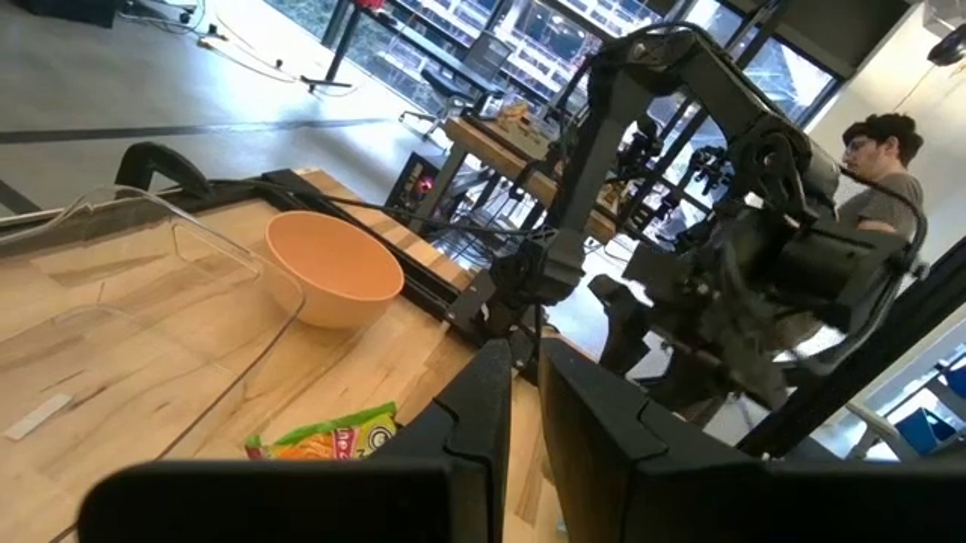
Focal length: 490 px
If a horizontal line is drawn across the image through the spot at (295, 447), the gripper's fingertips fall above it.
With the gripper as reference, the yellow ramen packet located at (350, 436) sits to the left.
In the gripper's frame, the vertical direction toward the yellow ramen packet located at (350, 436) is down.
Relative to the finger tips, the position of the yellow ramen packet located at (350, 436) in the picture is lower.
